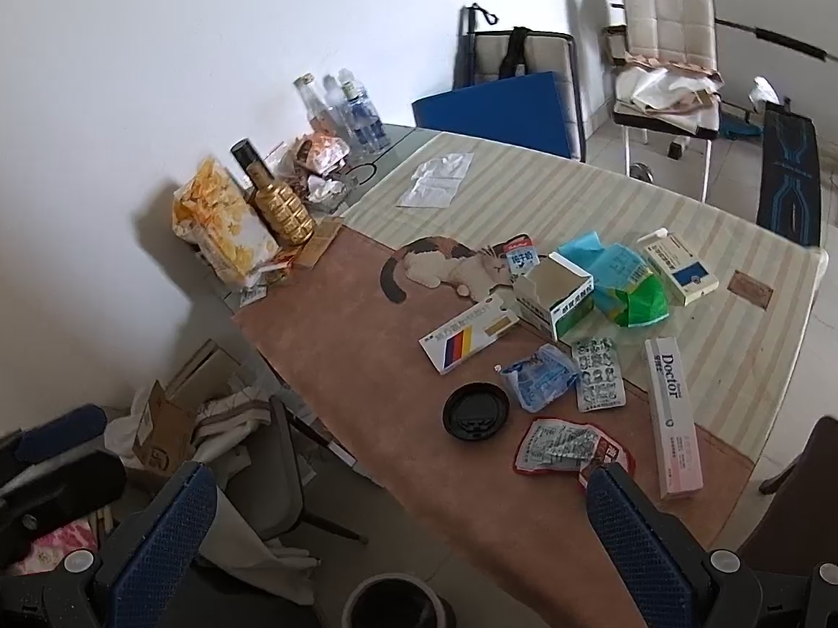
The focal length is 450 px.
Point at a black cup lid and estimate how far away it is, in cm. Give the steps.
Location: (476, 412)
Edges: (442, 412), (509, 412)
Apparent size = 509 - 442 = 67 px
Physical size ≈ 9.2 cm
Depth = focal length × physical size / apparent size = 450 × 9.2 / 67 = 61.8 cm
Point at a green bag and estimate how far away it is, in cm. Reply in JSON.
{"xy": [637, 299], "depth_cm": 54.2}
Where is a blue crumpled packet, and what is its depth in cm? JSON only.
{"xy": [536, 380], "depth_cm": 57.1}
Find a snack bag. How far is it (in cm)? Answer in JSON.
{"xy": [220, 228], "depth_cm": 85.0}
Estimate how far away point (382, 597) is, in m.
0.950
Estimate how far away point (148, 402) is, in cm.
88.1
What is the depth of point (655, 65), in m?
1.219
